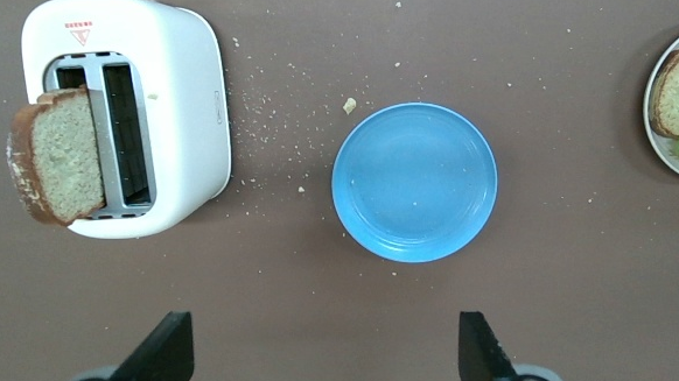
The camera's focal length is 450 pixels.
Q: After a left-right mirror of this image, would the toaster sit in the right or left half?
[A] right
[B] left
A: A
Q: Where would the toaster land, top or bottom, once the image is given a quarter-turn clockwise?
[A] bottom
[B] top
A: B
